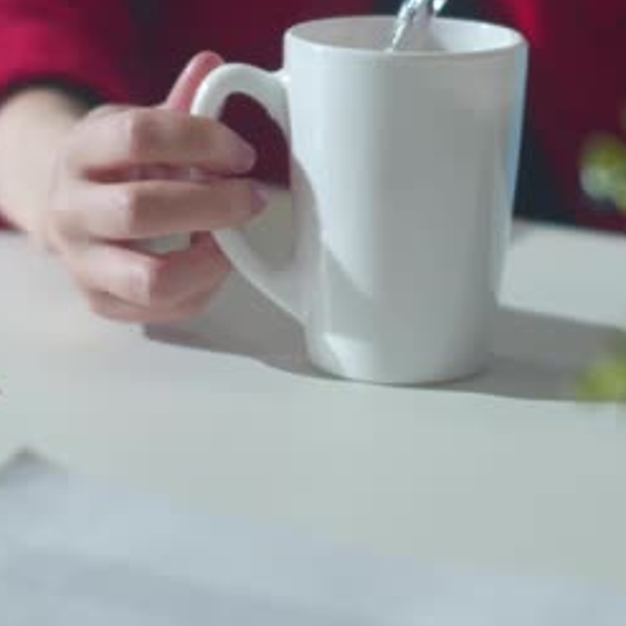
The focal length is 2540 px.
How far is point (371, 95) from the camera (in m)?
0.82
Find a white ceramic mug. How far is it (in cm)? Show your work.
Location: (389, 191)
Edges: (386, 19), (394, 381)
Apparent size = √((394 − 386)² + (381 − 19)²) = 362 px
True size ≈ 12.0 cm
Distance from the camera = focal length × true size / apparent size = 2540 × 12.0 / 362 = 84.2 cm
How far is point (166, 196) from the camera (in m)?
0.88
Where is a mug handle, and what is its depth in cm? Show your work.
Location: (282, 117)
Edges: (236, 64), (277, 305)
Apparent size = √((277 − 236)² + (305 − 64)²) = 244 px
True size ≈ 8.4 cm
Distance from the camera = focal length × true size / apparent size = 2540 × 8.4 / 244 = 87.4 cm
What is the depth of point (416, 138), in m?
0.83
